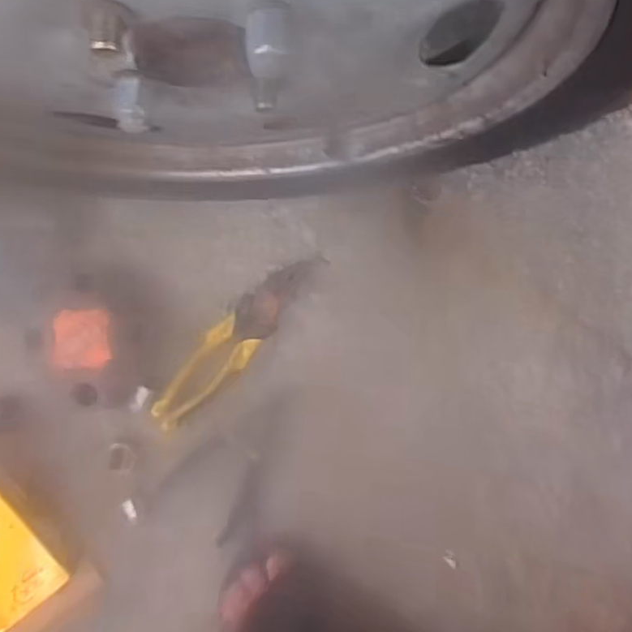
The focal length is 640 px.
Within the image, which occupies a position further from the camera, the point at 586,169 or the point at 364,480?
the point at 364,480

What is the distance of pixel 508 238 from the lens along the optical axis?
22.82 inches

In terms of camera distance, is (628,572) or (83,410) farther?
(83,410)

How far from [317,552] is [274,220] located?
0.304m

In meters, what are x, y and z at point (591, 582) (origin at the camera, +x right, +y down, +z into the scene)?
(0.226, 0.215, 0.561)

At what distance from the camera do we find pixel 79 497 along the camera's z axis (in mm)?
627

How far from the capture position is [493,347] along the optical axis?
0.592m

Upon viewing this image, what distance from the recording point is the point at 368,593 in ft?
1.967

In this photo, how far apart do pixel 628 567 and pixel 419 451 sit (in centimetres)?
18.6

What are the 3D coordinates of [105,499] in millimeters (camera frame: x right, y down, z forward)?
(-197, 169, 627)

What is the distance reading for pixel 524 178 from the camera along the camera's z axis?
1.857ft

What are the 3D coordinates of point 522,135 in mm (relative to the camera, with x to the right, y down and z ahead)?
(128, -112, 389)

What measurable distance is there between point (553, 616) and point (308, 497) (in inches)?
8.77

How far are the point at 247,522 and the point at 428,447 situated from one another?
0.179 m

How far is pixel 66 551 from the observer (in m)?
0.630

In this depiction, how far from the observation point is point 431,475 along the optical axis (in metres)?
0.604

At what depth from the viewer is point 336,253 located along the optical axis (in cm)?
60.9

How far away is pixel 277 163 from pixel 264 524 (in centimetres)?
33.3

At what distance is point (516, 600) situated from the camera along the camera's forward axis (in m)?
0.576

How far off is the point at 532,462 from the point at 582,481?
0.041 metres
